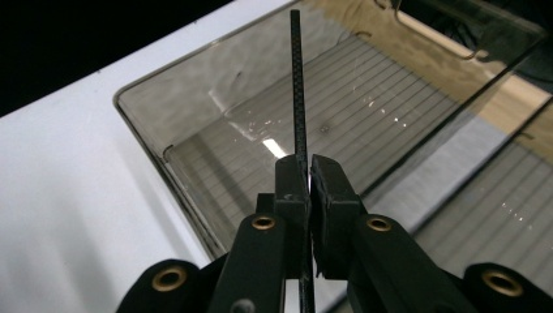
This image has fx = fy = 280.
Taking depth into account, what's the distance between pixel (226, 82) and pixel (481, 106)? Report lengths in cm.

My estimate is 22.2 centimetres.

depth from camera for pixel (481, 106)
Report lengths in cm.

Close to 24.3 centimetres.

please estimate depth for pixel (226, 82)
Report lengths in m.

Approximately 0.245 metres.

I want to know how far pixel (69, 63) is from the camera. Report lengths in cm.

It's about 32.7 centimetres away.

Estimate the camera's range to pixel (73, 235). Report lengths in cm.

22.2 centimetres, roughly.

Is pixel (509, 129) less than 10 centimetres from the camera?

no

